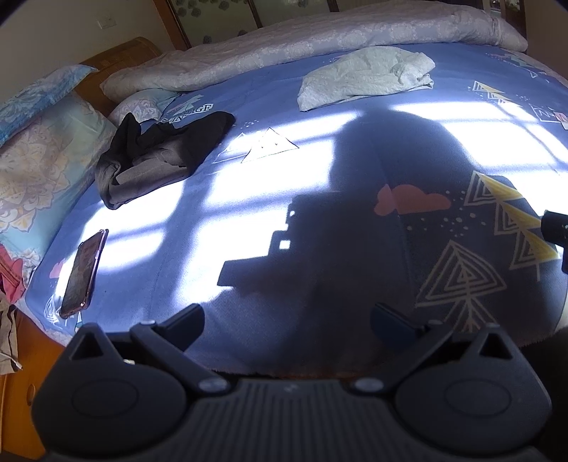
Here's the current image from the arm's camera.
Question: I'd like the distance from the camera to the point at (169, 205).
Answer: 36.4cm.

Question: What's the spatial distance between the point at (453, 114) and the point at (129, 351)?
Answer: 46.9cm.

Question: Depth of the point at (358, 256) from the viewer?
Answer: 21.5cm.

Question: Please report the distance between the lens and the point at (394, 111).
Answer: 36.4cm.

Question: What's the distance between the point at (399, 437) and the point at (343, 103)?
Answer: 48.8cm.

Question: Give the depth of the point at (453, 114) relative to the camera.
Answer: 32.3cm.

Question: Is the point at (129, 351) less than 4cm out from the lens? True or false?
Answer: False.

